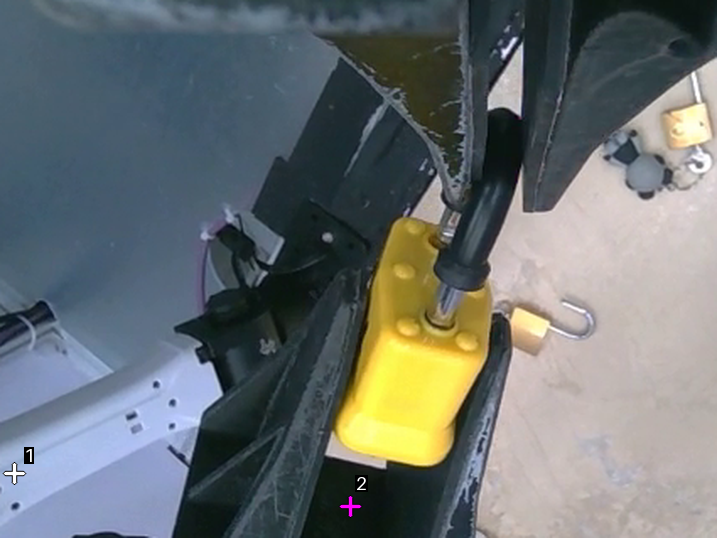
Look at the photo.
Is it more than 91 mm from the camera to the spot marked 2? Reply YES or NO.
YES
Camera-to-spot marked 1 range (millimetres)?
495
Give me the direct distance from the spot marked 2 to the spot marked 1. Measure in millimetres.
364
